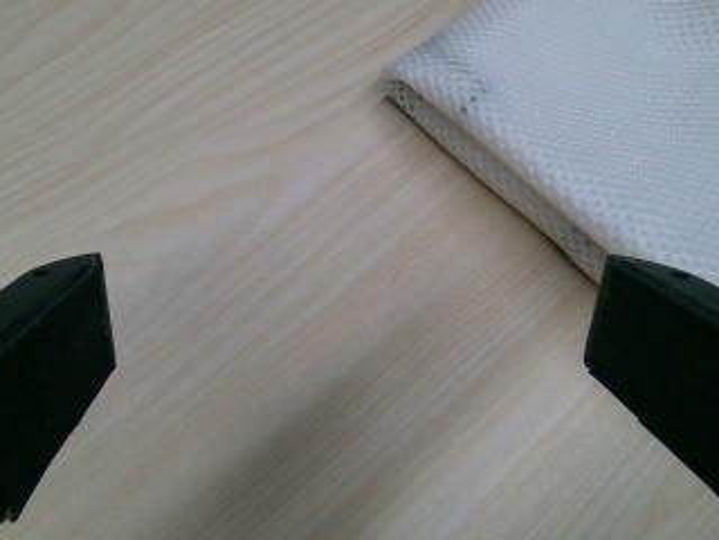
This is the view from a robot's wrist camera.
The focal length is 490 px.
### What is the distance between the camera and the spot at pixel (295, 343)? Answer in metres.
0.169 metres

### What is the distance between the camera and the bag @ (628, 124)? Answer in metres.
0.208 metres

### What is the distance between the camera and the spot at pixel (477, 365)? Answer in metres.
0.176 metres

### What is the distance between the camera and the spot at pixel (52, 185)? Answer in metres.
0.176 metres

